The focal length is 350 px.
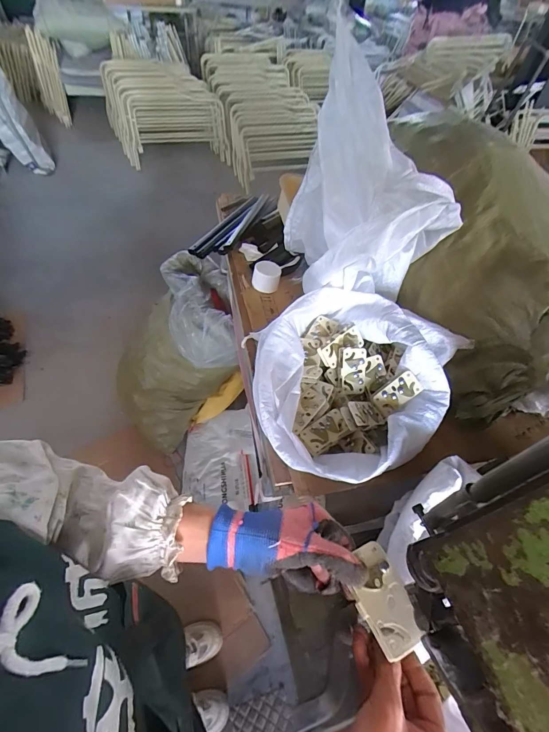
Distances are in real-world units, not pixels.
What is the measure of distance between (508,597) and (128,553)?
30.0 centimetres

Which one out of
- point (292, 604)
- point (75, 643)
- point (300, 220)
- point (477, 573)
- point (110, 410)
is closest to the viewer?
point (477, 573)

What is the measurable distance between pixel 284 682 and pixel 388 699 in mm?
1026

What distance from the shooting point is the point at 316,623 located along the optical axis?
1.095m

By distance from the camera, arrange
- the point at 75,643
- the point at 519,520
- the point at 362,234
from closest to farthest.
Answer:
1. the point at 519,520
2. the point at 75,643
3. the point at 362,234

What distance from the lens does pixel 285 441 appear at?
0.564 metres

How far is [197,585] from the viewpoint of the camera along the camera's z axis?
1182 millimetres

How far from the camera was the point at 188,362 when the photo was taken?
120.4 cm

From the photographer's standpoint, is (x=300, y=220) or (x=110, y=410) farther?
(x=110, y=410)

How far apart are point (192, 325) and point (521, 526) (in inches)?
44.10

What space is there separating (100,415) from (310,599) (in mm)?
1300

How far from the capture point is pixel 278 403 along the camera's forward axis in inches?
22.34

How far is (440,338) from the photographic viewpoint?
24.77 inches

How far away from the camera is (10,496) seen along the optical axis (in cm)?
27.5

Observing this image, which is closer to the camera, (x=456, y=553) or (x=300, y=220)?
(x=456, y=553)

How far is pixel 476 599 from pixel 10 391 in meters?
2.026

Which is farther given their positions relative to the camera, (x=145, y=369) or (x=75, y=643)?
(x=145, y=369)

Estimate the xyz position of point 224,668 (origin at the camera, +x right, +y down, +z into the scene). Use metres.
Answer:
(-0.154, 0.932, 1.082)

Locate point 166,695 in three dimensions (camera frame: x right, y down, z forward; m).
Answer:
(-0.123, 0.374, 0.400)

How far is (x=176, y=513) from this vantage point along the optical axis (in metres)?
0.338

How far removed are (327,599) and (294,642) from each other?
160 millimetres

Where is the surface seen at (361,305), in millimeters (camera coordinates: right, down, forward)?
(155, -109, 626)

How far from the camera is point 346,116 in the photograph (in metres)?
0.608
